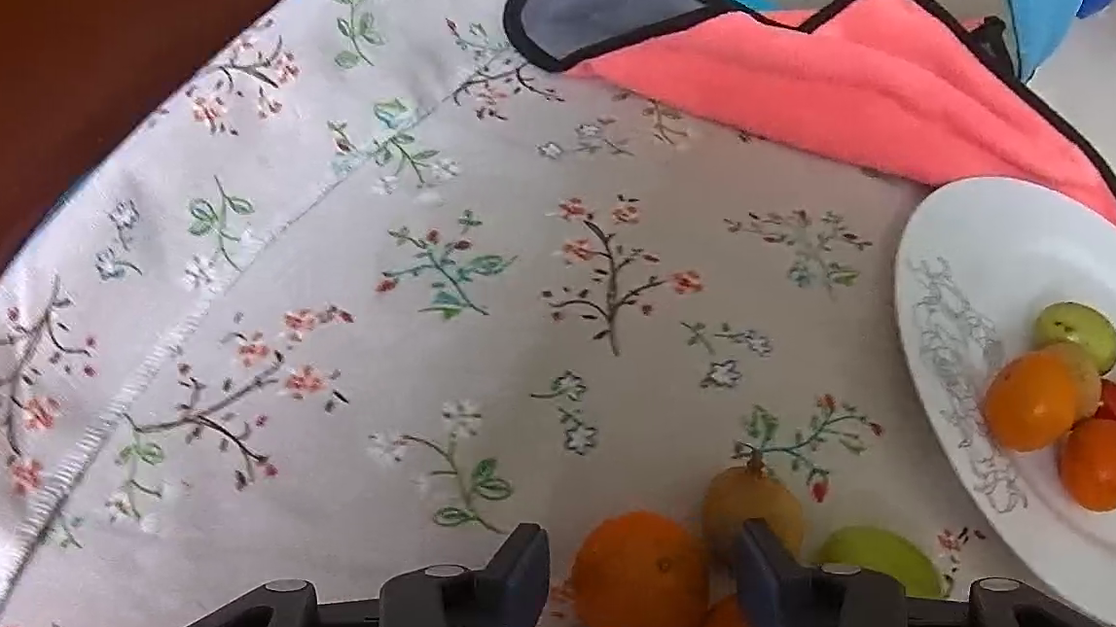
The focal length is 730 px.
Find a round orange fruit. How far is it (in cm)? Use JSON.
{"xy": [641, 573], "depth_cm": 15.8}
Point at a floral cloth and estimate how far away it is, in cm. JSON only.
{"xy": [392, 296], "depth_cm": 20.7}
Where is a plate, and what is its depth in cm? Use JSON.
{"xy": [987, 252], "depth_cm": 27.1}
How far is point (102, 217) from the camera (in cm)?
16.6
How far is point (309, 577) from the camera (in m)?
0.161
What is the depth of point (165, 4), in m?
0.169
